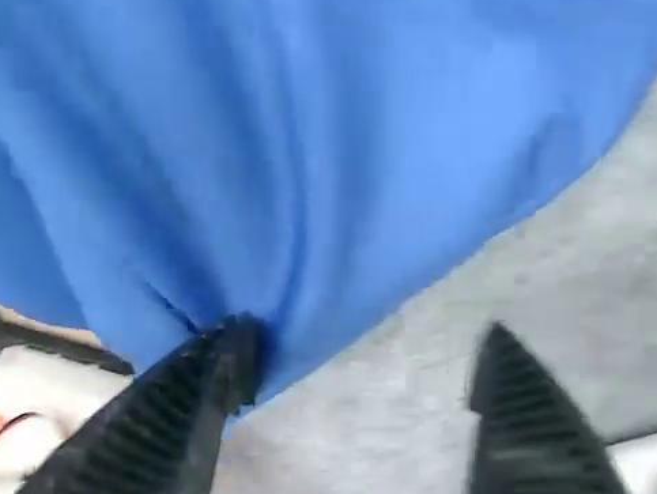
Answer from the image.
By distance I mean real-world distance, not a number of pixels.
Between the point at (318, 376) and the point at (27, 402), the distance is 11.3 cm.
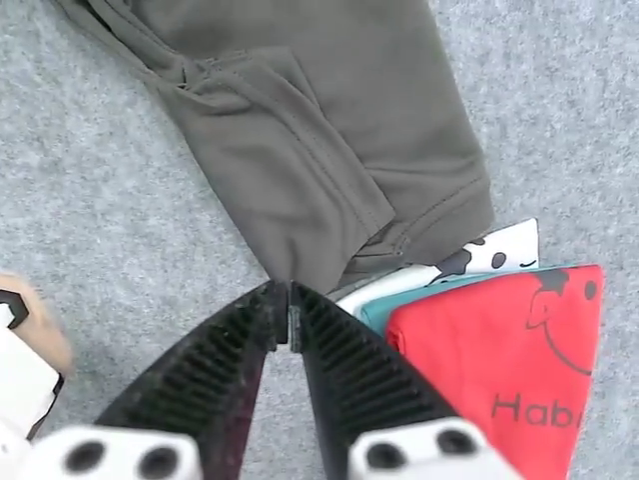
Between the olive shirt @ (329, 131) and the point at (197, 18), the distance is 8.2 cm.
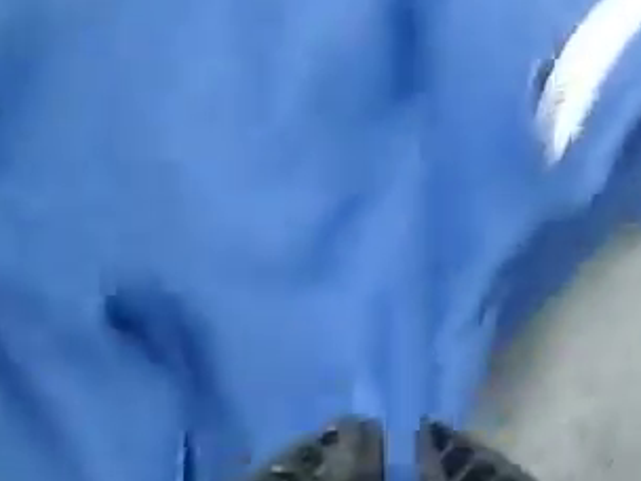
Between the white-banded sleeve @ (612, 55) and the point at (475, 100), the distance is 3.5 cm.
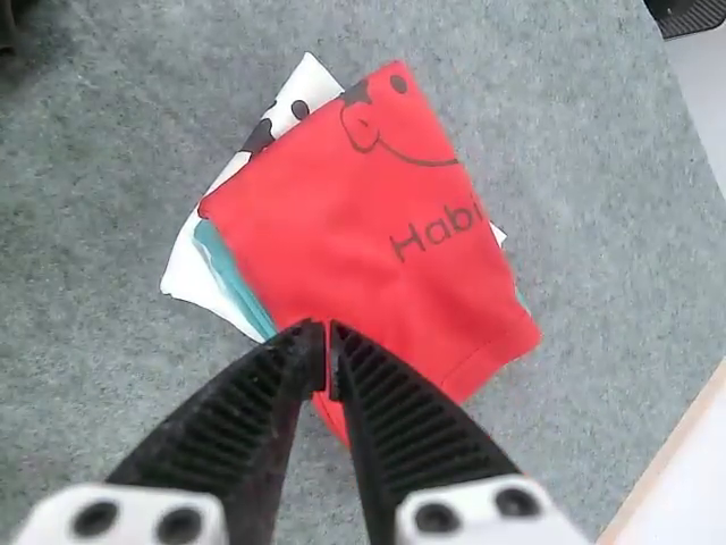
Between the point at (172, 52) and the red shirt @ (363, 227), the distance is 13.0 cm.
